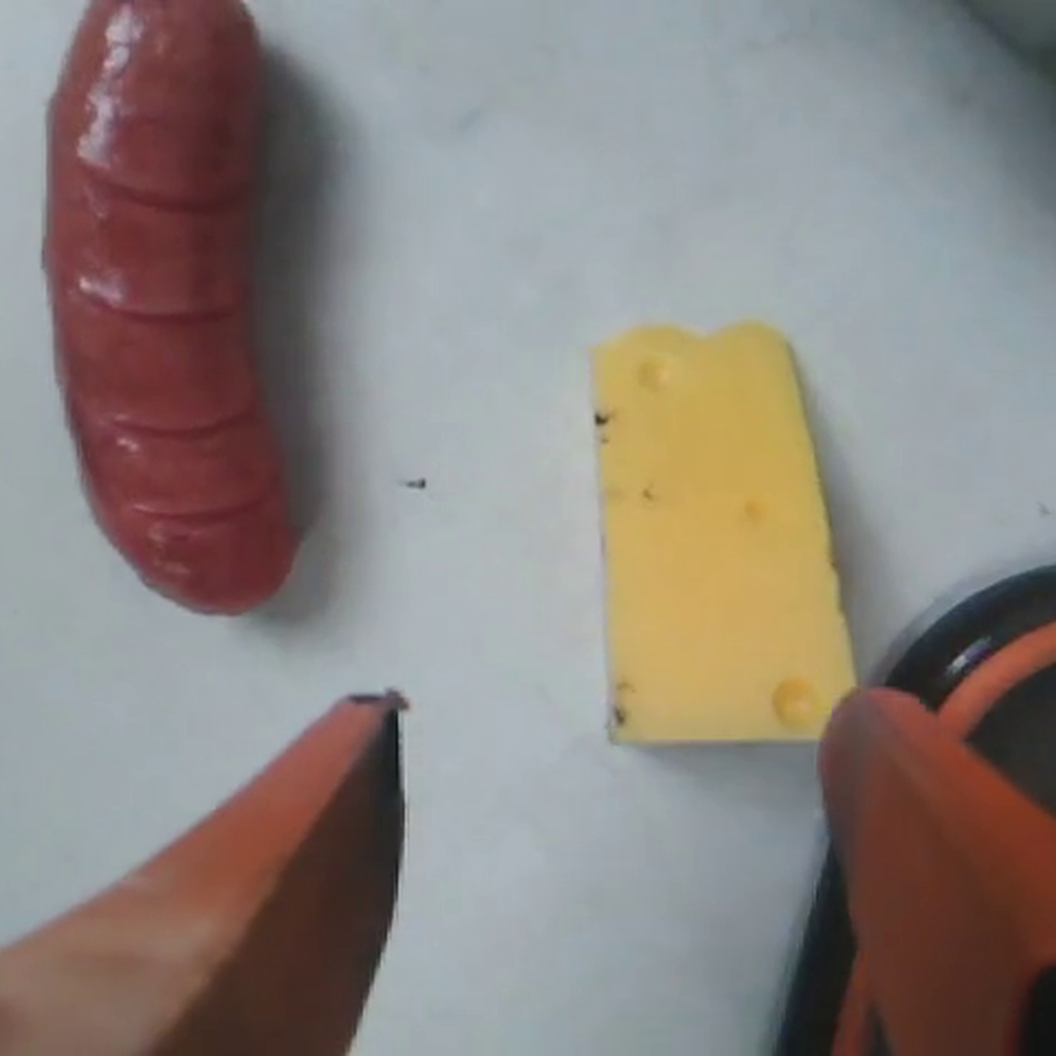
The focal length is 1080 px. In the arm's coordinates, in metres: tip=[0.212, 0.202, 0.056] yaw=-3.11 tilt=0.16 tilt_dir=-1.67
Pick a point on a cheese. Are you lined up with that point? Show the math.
Cheese: at (729, 636)
Where the gripper would land: (622, 678)
Offset right in the image ≈ 0.015 m
Offset up in the image ≈ 0.005 m
Image right, in the arm's axes = (cos(yaw), sin(yaw)) = (cos(-3.11), sin(-3.11)) = (-1.000, -0.032)
Image up, in the arm's axes = (-sin(yaw), cos(yaw)) = (0.032, -1.000)
Move = offset right * image right + offset up * image up = 0.015 * (-1.000, -0.032) + 0.005 * (0.032, -1.000) = (-0.015, -0.005) m
Target = tip + move = (0.212, 0.202) + (-0.015, -0.005) = (0.197, 0.197) m
Distance to move = sqrt((-0.015)^2 + (-0.005)^2) = 0.016 m
Lined up (within 0.02 m)? 0.016 < 0.02, so yes
